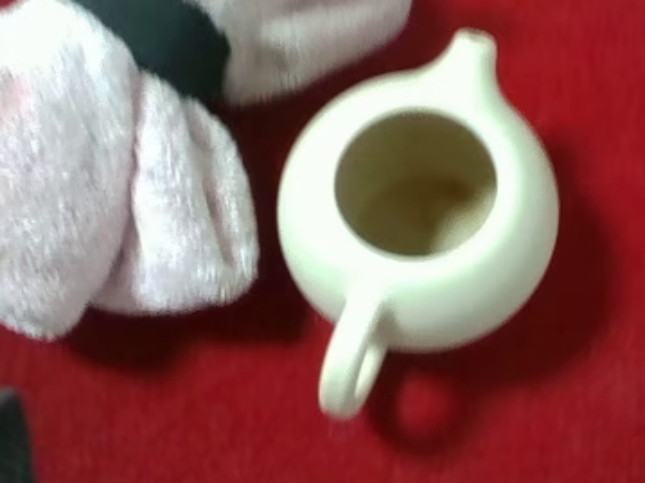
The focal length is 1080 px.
**Could you check if pixel [577, 469] is closer to the camera than 80 cm?**
yes

**Based on this photo, what's the distance between pixel [383, 193] and pixel [577, 469], in centimetres? A rough figure will do. Tell me briefly.**
roughly 11 cm

**From where this photo was taken, how far away is pixel [135, 474], in centimetres? A rough figure will do. Tell me briefly.**
Depth: 36 cm.

**Estimate depth: pixel [383, 193]. Report lengths in centimetres. A rough figure will do. Tell me briefly.**
About 37 cm.

**How far are pixel [468, 327] and pixel [460, 121] from each other, in centimetres? A rough figure will do. Tell me briefly.**
Somewhere around 6 cm.

**Does the gap between the lens and pixel [460, 121] exceed 60 cm?**
no

**Estimate how far from the lens pixel [547, 473] is. Report lengths in centimetres. A rough figure will do. Tell me briefly.**
Somewhere near 34 cm.

**Find the distance between pixel [547, 473] and pixel [216, 367]. Report lengths in centimetres. A rough figure will do. Tell me briefly.**
11 cm or so.

